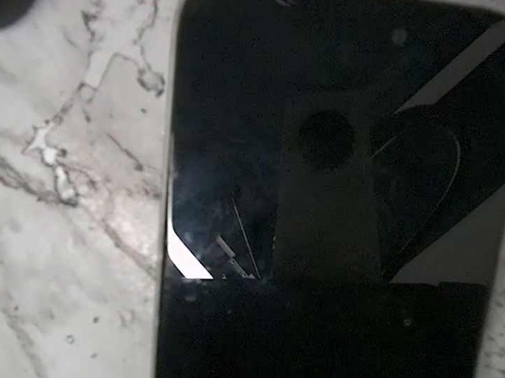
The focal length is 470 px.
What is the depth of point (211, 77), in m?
0.10
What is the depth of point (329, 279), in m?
0.11
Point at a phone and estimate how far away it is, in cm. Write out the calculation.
Pixel: (352, 99)
Endpoints: (159, 302), (479, 345)
Apparent size = √((479 − 159)² + (345 − 302)²) = 323 px
True size ≈ 7.5 cm
Distance from the camera = focal length × true size / apparent size = 470 × 7.5 / 323 = 10.9 cm
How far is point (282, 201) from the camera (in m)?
0.10
